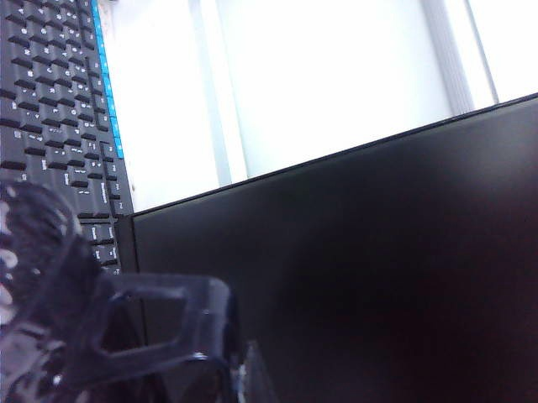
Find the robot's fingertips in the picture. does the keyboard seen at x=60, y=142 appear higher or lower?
higher
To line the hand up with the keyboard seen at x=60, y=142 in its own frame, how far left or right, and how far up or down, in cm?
left 18.4 cm and down 5.2 cm
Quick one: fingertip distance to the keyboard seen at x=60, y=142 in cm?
31.5 cm
